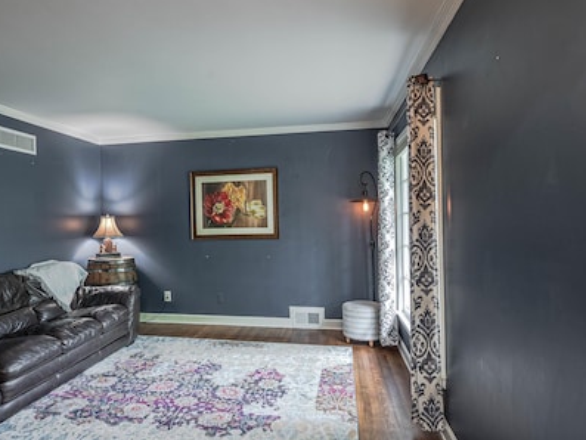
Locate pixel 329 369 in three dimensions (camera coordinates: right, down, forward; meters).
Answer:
(0.30, 1.31, 3.70)

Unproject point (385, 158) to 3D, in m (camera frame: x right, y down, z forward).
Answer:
(0.96, -0.66, 4.54)

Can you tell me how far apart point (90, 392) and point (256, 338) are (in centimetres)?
191

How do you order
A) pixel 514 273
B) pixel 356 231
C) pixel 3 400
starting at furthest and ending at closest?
pixel 356 231
pixel 3 400
pixel 514 273

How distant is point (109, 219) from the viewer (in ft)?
16.3

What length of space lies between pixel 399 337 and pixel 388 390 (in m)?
1.09

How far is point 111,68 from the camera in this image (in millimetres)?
2870

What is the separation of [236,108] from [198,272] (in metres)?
2.21

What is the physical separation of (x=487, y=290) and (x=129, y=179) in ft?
15.2

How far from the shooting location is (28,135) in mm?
4059

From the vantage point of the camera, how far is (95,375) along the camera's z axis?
338cm

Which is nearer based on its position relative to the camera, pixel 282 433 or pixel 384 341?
pixel 282 433

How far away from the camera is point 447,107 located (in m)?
2.45

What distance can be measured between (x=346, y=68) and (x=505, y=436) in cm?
252

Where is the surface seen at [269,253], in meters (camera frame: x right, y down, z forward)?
(-0.32, 0.41, 5.13)

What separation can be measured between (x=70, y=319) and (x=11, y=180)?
5.12 ft

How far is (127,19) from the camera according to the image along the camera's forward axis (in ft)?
7.19

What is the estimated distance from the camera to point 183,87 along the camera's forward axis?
11.2 feet

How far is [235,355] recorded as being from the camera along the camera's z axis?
4013 mm

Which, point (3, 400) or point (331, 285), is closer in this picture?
point (3, 400)

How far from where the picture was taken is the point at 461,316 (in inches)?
92.5

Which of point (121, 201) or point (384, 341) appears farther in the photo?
point (121, 201)

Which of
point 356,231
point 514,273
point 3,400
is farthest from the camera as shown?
point 356,231
